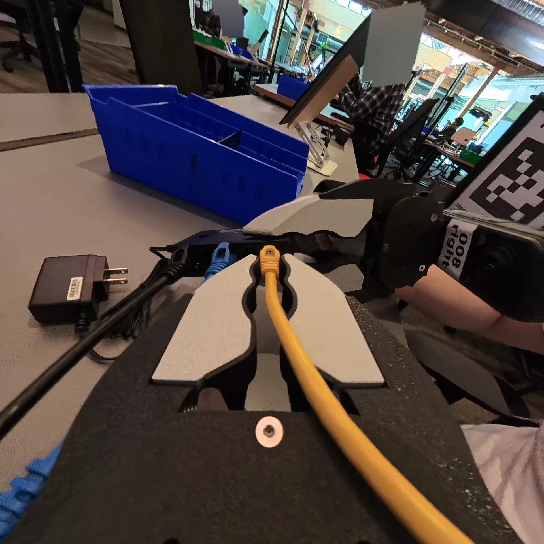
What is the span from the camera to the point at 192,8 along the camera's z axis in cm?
391.0

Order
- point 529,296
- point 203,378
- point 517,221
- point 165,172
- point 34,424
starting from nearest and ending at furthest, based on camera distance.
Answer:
point 203,378
point 529,296
point 34,424
point 165,172
point 517,221

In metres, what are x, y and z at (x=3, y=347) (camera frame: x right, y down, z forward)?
(-0.183, 0.052, 0.156)

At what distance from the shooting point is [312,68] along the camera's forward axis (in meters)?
4.786

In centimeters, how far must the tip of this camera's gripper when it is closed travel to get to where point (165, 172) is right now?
27.0

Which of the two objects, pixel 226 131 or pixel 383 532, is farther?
pixel 226 131

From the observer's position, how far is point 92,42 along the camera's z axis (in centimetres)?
423.6

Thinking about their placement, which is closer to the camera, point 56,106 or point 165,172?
point 165,172

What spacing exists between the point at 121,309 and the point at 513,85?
8.055 metres

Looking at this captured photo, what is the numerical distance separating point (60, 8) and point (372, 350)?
2.783 meters

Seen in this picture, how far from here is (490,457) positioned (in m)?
0.254

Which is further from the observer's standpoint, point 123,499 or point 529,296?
point 529,296

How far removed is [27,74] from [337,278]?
3.867 m

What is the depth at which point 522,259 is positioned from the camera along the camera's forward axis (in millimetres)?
110

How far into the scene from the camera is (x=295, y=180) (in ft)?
0.940

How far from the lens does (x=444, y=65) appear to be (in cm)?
499.6

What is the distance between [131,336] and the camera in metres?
0.188

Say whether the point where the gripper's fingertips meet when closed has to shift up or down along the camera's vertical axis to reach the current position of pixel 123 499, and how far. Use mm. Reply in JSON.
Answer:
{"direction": "down", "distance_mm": 48}

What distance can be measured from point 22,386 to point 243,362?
0.174 m

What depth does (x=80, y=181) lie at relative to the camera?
1.005 feet

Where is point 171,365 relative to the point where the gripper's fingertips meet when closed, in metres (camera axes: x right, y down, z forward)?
(-0.029, 0.035, -0.078)

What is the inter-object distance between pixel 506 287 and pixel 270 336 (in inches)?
6.96

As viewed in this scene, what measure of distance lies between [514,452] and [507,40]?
668.0cm

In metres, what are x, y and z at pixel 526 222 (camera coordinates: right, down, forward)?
(0.560, -0.108, 0.501)

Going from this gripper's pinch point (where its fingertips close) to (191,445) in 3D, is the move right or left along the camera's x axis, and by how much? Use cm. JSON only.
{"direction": "left", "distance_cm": 1.6}

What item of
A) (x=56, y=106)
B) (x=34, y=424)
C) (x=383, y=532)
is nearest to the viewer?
(x=383, y=532)

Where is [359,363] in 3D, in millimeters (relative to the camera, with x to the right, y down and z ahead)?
(26, 28, 69)
